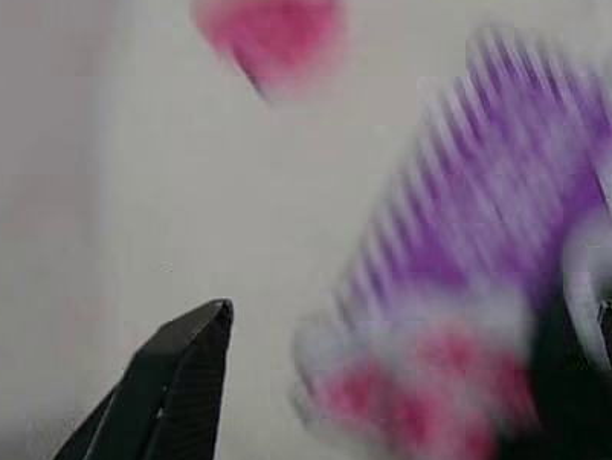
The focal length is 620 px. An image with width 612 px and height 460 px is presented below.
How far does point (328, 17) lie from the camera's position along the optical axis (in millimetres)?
301

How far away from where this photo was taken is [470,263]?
244mm

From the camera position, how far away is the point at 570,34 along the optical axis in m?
0.261

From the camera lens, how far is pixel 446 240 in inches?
9.76

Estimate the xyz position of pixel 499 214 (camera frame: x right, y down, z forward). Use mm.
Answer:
(78, -6, 244)

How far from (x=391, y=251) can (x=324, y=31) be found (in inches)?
4.56

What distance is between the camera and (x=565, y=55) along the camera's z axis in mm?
258

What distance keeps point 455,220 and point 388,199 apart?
2.9 centimetres

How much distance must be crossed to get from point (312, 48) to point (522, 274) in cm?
14.4

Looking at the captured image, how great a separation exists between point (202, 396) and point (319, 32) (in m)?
0.237

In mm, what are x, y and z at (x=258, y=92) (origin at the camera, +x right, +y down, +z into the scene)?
(-22, -64, 295)

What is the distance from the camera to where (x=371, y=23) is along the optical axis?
292 millimetres

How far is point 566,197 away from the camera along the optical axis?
23.9cm

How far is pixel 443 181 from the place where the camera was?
0.253 m

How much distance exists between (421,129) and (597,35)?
0.087 metres

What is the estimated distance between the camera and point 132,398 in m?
0.081

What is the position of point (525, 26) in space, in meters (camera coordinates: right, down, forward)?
(0.098, -0.091, 0.268)
